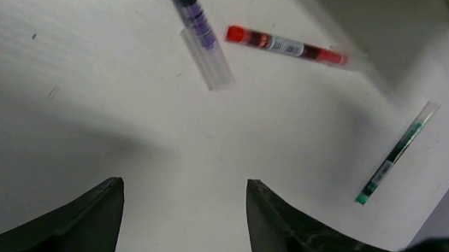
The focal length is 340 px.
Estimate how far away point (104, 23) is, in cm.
16.0
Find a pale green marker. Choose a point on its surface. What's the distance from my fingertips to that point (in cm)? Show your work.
Where the fingertips would meet: pixel (183, 186), depth ≈ 14.9 cm
Pale green marker: pixel (430, 107), depth ≈ 37.9 cm
Ahead = object depth - fingertip depth = 37.9 - 14.9 = 23.0 cm
Right of the fingertips ≈ 27.4 cm
Down from the fingertips ≈ -6.4 cm
Total distance = √(ahead² + right² + down²) = √(23.0² + 27.4² + (-6.4)²) = 36.3 cm
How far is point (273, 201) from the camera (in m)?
0.113
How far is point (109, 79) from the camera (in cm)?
17.4
